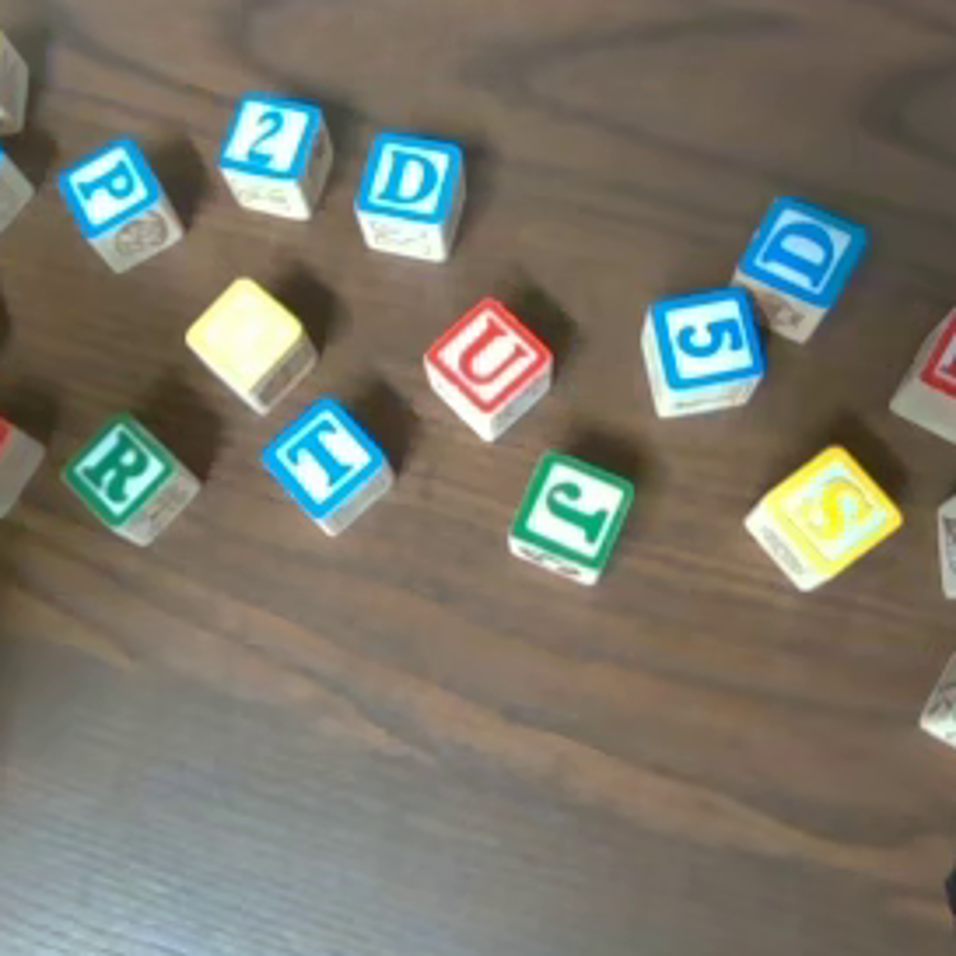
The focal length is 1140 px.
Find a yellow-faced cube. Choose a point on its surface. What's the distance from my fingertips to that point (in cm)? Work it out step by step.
Where the fingertips would meet: pixel (339, 901), depth ~ 9.5 cm
Yellow-faced cube: pixel (824, 513), depth ~ 33.4 cm
Ahead = object depth - fingertip depth = 33.4 - 9.5 = 23.9 cm
Right of the fingertips ~ 14.2 cm
Down from the fingertips ~ -2.6 cm
Total distance = sqrt(ahead**2 + right**2 + down**2) = sqrt(23.9**2 + 14.2**2 + (-2.6)**2) = 27.9 cm
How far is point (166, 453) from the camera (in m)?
0.380
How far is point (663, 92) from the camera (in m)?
0.405
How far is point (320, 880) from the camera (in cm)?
36.2
